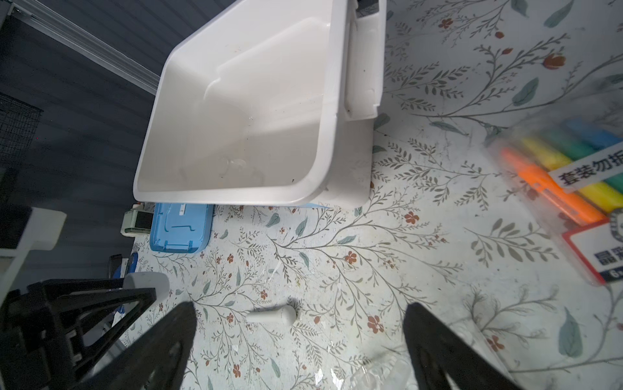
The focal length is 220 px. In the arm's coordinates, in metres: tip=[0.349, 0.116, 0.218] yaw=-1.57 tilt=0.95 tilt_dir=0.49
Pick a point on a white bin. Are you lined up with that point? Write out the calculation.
White bin: at (264, 112)
Spot straight below the gripper: (392, 285)
Gap right in the image ≈ -0.201 m
Gap up in the image ≈ 0.300 m
Image right, in the arm's axes = (cos(yaw), sin(yaw)) = (cos(-1.57), sin(-1.57)) = (0.001, -1.000)
Image up, in the arm's axes = (-sin(yaw), cos(yaw)) = (1.000, 0.001)
Move = gap right × image right + gap up × image up = -0.201 × (0.001, -1.000) + 0.300 × (1.000, 0.001) = (0.300, 0.201) m
Target = tip + move = (0.349, 0.116) + (0.300, 0.201) = (0.649, 0.317) m
Distance to move = √(0.300² + 0.201²) = 0.361 m
Lined up (within 0.02 m)? 0.361 ≥ 0.02, so no
